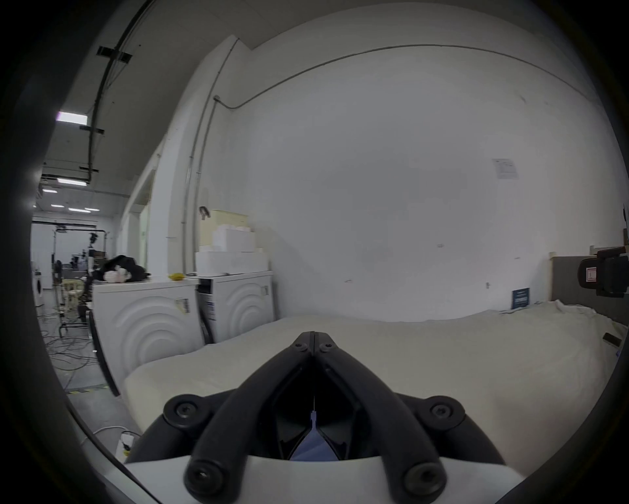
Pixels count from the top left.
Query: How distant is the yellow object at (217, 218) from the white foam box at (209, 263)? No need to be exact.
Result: It's about 18 in.
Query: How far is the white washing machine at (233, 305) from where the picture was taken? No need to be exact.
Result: That's 41 in.
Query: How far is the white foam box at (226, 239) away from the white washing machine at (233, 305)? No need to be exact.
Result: ~17 in
